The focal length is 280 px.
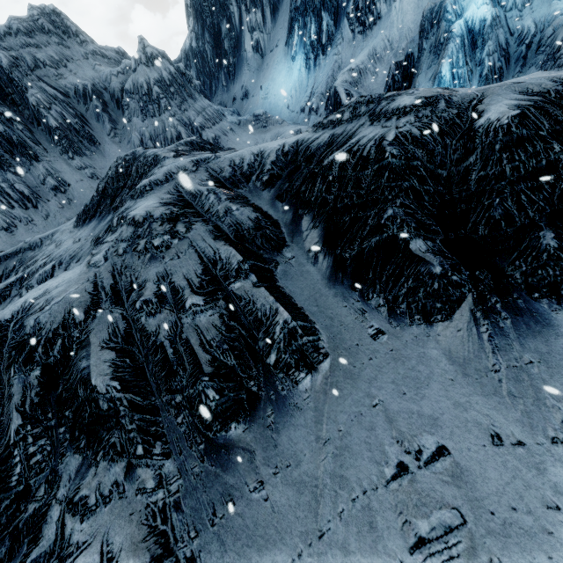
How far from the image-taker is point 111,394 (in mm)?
2975

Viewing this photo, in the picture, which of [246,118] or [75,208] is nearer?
[75,208]

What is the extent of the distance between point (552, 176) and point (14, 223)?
1760cm

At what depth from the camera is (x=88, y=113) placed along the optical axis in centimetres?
1589

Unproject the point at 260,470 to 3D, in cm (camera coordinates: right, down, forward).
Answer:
(-19, 170, 254)

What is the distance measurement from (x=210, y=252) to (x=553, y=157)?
4.31 metres

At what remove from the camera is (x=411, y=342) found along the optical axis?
3008 millimetres

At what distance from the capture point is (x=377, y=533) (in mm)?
2066

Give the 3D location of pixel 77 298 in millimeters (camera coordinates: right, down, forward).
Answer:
(-2950, 249, 4078)

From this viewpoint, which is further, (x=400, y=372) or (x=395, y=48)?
(x=395, y=48)

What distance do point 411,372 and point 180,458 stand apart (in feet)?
7.73

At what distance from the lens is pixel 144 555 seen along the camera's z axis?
2.21m

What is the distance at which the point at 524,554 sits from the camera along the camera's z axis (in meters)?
1.83

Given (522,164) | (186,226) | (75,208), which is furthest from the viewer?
(75,208)

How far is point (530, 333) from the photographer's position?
8.79 ft

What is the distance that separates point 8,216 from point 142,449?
15.2m

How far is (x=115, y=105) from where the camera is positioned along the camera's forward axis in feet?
53.4

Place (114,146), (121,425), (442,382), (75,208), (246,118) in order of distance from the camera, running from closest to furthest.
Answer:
(442,382) → (121,425) → (75,208) → (114,146) → (246,118)

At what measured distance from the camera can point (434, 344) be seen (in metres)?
2.94

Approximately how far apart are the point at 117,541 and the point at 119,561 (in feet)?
0.47

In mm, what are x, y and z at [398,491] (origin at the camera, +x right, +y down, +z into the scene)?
(915, 1635, 2193)

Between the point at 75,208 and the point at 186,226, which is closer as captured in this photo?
the point at 186,226

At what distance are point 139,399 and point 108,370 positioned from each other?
1.67 feet
